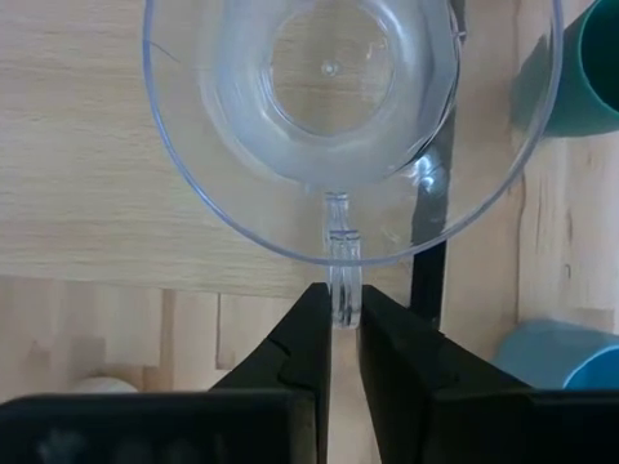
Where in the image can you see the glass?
(334, 123)

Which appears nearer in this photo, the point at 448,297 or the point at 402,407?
the point at 402,407

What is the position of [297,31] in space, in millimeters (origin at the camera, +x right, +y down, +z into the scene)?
(-5, -84, 176)

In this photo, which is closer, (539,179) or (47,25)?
(47,25)

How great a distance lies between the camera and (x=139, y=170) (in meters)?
0.18

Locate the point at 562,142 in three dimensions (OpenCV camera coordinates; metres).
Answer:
(0.195, -0.069, 0.319)

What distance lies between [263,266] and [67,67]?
0.398 feet

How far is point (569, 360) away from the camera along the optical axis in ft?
0.78

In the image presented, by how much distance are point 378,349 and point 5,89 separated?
0.20 m

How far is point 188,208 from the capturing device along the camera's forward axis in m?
0.18

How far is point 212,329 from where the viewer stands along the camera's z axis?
328mm

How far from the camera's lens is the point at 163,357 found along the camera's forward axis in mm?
329

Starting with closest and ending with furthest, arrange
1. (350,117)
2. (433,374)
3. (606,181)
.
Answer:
(433,374) → (350,117) → (606,181)

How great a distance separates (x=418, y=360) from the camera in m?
0.07

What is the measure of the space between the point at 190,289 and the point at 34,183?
8.2 centimetres

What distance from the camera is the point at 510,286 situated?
1.058 ft

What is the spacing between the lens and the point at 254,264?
0.18 meters

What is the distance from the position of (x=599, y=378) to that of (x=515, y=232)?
117 mm
